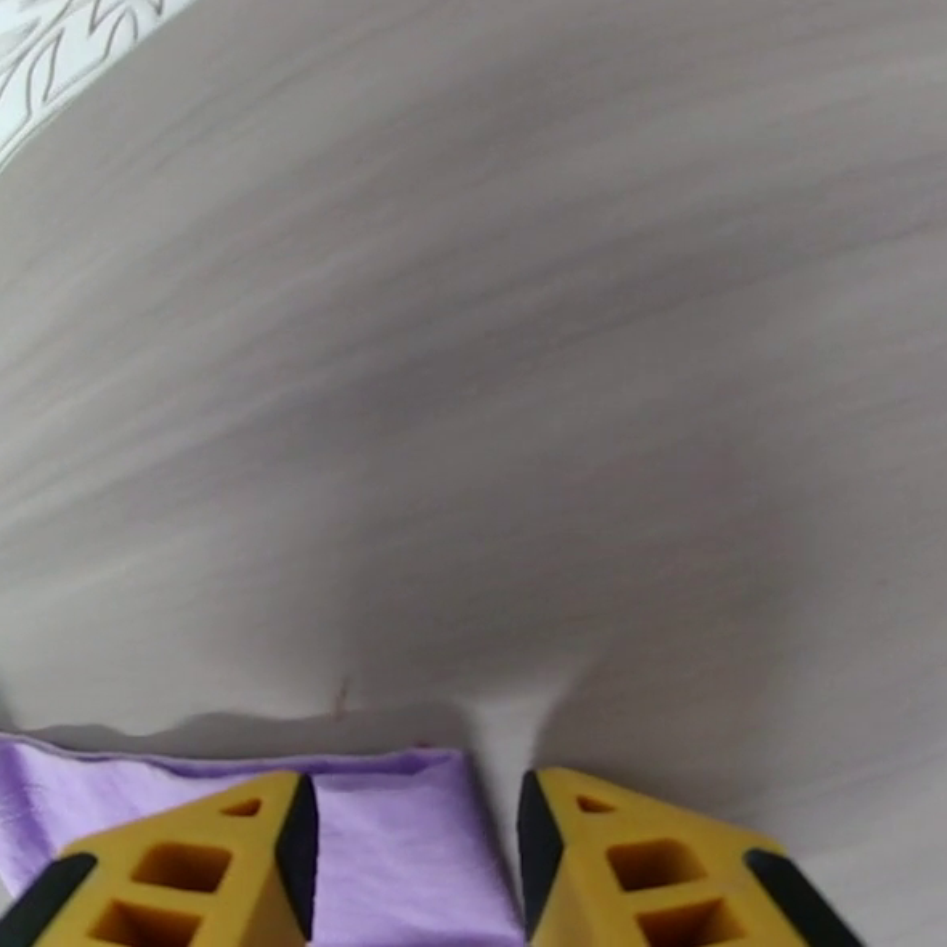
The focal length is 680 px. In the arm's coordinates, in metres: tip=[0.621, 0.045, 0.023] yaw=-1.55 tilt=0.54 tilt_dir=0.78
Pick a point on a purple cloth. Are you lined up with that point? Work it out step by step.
Purple cloth: pixel (408, 867)
Spot straight below the gripper: (461, 780)
Error right in the image ≈ -0.010 m
Error up in the image ≈ -0.023 m
Image right, in the arm's axes = (cos(yaw), sin(yaw)) = (cos(-1.55), sin(-1.55)) = (0.021, -1.000)
Image up, in the arm's axes = (-sin(yaw), cos(yaw)) = (1.000, 0.021)
Move = error right × image right + error up × image up = -0.010 × (0.021, -1.000) + (-0.023) × (1.000, 0.021) = (-0.023, 0.010) m
Target = tip + move = (0.621, 0.045) + (-0.023, 0.010) = (0.598, 0.055) m
Length of the move = √((-0.023)² + 0.010²) = 0.025 m
Lined up (within 0.02 m)? 0.025 ≥ 0.02, so no
